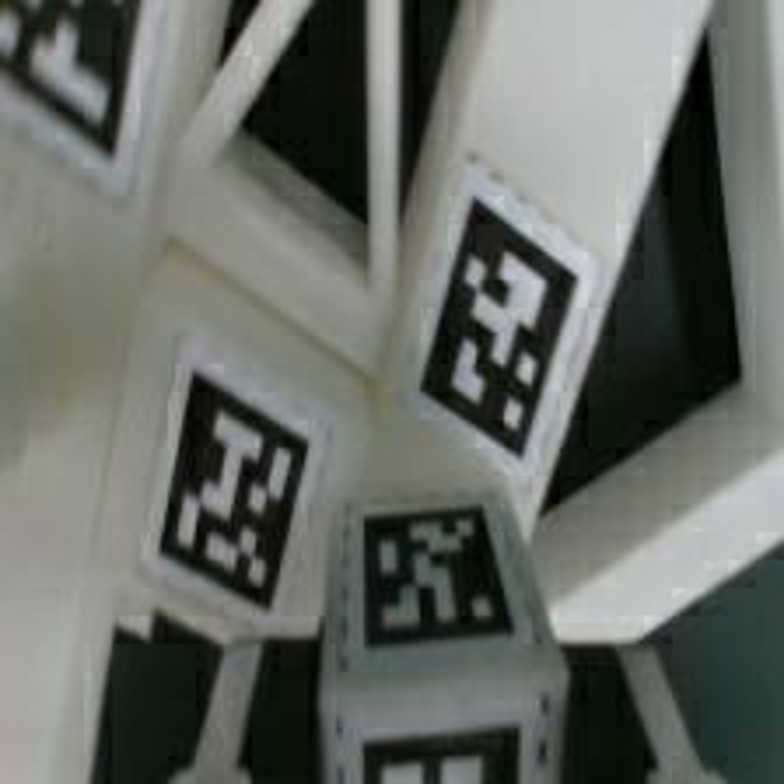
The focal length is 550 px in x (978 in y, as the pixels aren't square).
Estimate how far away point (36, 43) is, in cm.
7.8
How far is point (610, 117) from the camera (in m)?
0.087
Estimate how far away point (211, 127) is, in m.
0.088
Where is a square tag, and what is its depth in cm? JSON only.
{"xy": [239, 474], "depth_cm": 9.4}
